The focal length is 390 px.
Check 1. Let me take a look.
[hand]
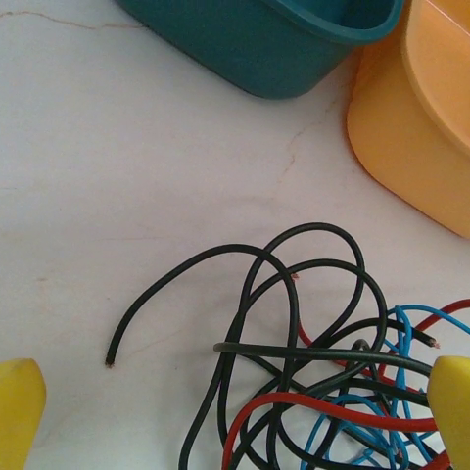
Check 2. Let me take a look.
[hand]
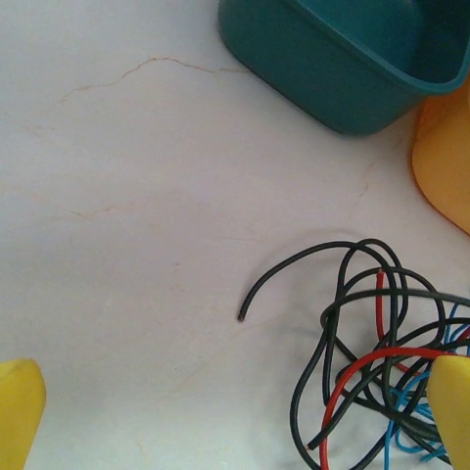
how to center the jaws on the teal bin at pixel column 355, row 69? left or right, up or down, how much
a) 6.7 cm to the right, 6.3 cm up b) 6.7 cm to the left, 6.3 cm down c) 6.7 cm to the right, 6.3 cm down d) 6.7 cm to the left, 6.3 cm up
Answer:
a
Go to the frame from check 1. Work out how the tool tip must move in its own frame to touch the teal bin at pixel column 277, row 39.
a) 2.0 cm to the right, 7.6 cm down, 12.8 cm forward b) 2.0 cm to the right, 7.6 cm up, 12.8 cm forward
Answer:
b
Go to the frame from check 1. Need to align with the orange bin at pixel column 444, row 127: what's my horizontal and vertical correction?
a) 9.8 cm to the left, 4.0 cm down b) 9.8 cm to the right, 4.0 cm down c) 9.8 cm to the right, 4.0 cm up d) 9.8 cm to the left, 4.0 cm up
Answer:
c
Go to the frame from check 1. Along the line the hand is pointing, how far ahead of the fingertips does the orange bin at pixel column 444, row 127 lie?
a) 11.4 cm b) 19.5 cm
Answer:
a
